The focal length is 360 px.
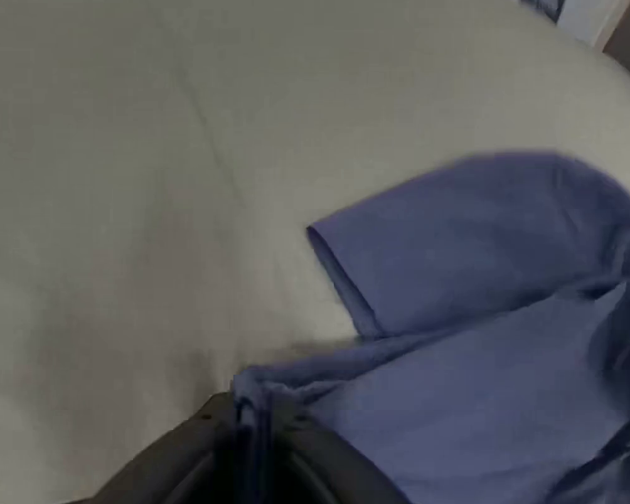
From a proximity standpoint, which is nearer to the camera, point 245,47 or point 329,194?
point 329,194

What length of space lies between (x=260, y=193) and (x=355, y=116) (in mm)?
90

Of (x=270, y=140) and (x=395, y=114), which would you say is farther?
(x=395, y=114)

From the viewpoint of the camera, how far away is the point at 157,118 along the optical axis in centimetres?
17.3

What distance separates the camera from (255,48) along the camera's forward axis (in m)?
0.229

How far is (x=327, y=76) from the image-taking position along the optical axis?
22.9 cm

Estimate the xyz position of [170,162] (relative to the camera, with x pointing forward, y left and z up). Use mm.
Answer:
(161, 70, 44)

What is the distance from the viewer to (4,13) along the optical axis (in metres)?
0.211

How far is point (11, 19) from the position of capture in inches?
8.09

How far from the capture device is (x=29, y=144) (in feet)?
0.474

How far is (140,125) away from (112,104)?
0.095 feet

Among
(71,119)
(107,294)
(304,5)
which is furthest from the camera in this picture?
(304,5)

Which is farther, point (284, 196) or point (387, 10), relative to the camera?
point (387, 10)

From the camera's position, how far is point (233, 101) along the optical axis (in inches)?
7.61

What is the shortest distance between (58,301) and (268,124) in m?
0.141

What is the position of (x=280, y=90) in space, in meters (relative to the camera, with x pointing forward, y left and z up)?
(0.208, 0.019, 0.101)

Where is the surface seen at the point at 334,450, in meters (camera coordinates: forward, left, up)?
(0.078, -0.006, -0.048)

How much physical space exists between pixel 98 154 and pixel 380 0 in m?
0.372

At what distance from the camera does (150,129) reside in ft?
0.551

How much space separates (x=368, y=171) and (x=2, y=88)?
24.9cm

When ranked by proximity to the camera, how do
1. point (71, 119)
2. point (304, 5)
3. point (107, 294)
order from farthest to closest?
point (304, 5) > point (71, 119) > point (107, 294)

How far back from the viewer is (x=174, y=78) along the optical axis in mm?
194

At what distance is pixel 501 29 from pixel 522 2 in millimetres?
535
